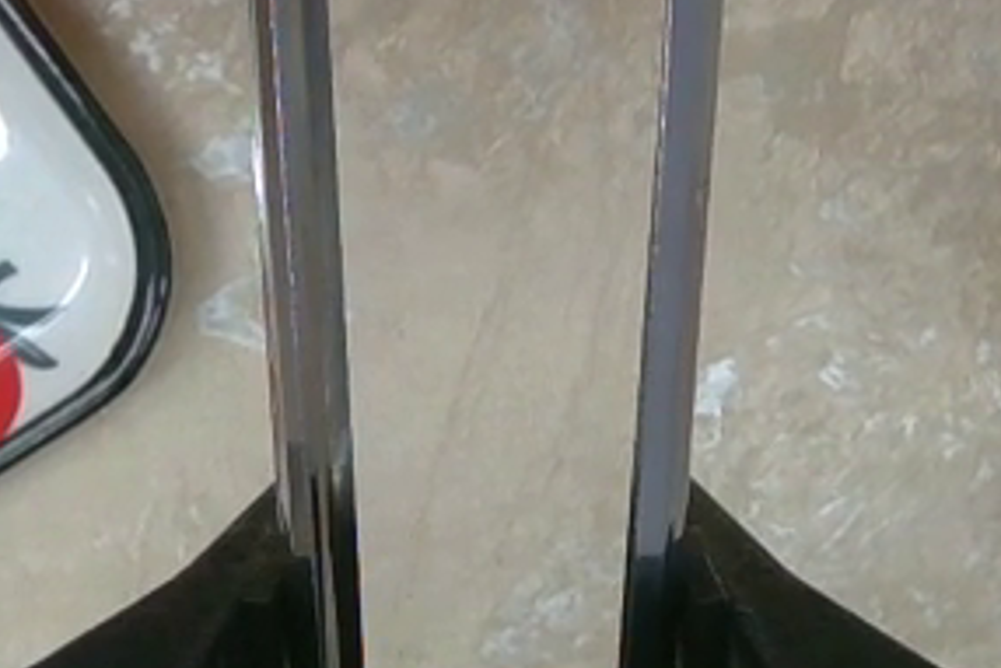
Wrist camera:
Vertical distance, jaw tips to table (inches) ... 7.4
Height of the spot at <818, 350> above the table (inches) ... 0.0
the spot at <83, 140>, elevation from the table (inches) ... 0.7
